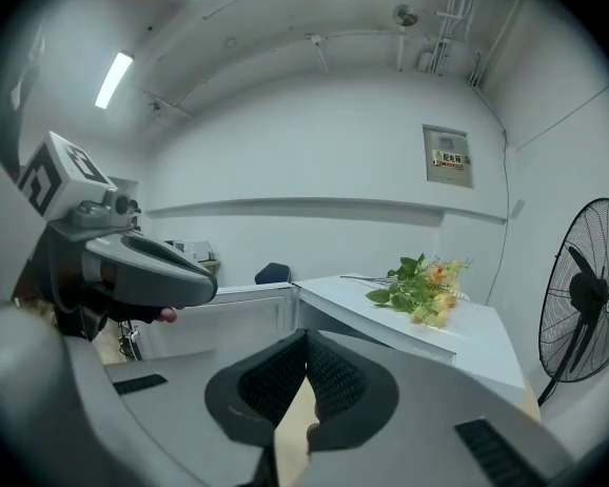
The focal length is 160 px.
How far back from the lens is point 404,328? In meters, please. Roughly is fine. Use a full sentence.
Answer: The picture puts point 404,328 at a depth of 0.2 m.
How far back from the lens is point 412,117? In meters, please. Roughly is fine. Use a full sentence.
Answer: The picture puts point 412,117 at a depth of 1.0 m.
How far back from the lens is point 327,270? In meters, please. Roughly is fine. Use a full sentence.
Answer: The picture puts point 327,270 at a depth of 1.4 m.
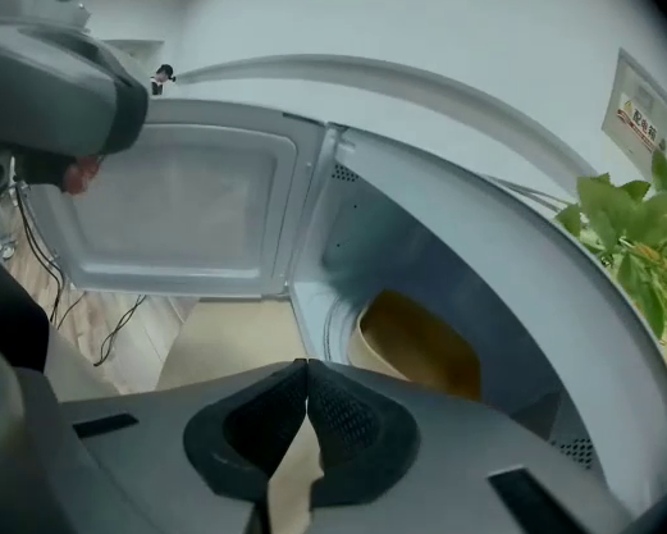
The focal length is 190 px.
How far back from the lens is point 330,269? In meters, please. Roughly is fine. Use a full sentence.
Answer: The picture puts point 330,269 at a depth of 0.3 m.
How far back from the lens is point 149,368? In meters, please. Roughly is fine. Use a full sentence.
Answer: The picture puts point 149,368 at a depth of 0.6 m.
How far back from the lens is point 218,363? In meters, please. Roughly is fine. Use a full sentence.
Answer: The picture puts point 218,363 at a depth of 0.2 m.
